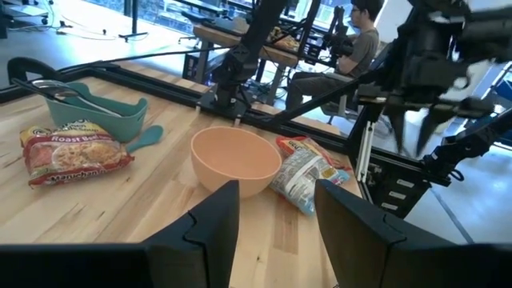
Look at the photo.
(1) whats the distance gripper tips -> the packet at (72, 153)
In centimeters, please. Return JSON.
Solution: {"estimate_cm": 36.3}
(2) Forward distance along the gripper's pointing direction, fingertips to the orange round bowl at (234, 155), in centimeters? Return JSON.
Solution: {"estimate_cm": 35.3}
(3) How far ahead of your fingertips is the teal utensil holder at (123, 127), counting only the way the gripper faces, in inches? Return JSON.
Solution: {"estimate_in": 13.7}
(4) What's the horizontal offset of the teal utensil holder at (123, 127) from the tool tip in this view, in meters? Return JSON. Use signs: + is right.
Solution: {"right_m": -0.252}
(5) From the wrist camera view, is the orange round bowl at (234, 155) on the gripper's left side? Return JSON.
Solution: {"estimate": true}
